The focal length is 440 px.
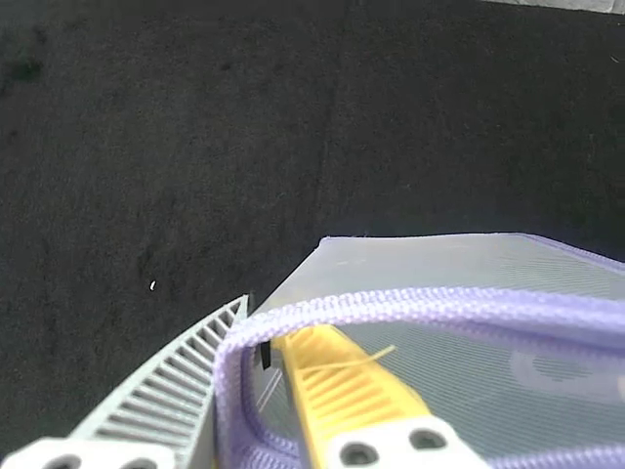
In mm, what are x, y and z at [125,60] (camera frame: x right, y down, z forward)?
(-116, -109, 276)

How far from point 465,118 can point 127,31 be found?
0.708 feet

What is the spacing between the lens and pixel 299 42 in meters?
0.276

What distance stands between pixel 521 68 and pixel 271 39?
15.2cm

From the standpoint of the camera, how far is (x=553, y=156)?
25.4 cm

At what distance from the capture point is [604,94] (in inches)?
10.08

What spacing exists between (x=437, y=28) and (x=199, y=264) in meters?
0.202

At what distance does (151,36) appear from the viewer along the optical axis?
281 millimetres

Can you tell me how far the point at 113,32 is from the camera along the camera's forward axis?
0.279 metres

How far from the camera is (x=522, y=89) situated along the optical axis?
26.0 centimetres

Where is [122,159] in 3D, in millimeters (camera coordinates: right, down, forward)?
(-114, -45, 266)

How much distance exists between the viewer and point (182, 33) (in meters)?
0.281

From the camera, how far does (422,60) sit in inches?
10.54

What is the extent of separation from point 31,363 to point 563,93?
341mm

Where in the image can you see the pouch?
(439, 283)
